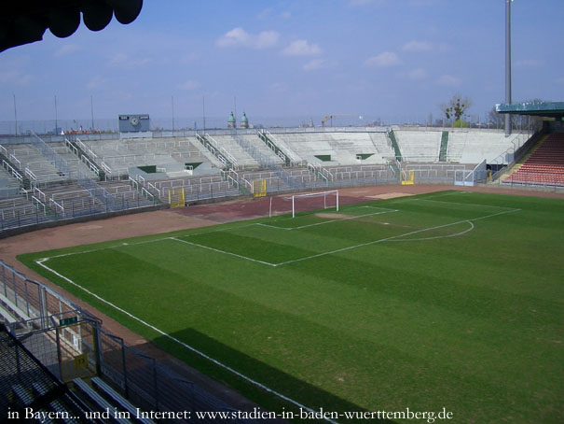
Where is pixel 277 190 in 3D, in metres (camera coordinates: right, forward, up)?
(-0.41, 45.38, 1.91)

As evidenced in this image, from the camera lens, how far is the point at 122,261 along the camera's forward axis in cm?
2241

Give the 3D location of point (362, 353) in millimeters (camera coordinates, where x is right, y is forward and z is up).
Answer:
(1980, 12883, -3489)

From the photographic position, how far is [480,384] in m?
11.2

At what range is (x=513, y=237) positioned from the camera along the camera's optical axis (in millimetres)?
25688

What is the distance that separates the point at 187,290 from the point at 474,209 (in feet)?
75.3

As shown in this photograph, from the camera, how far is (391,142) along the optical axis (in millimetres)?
61125

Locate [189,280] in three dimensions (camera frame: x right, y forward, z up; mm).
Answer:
(-3415, 19297, -2535)

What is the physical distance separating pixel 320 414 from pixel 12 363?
18.5ft

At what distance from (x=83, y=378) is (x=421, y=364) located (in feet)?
24.3

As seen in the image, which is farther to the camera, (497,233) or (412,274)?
(497,233)

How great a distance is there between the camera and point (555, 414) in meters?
10.0

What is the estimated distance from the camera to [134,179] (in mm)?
41562

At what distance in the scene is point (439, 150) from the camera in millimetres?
57188

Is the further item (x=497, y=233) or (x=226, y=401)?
(x=497, y=233)

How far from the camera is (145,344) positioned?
13.8m

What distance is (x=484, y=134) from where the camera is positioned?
56.2 m

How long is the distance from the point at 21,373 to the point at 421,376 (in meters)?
8.09

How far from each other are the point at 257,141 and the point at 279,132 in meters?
4.25

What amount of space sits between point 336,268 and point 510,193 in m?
27.3

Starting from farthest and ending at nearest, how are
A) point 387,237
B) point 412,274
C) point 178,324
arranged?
point 387,237 > point 412,274 > point 178,324

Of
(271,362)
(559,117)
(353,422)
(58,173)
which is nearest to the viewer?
(353,422)

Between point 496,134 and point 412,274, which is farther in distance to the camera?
point 496,134
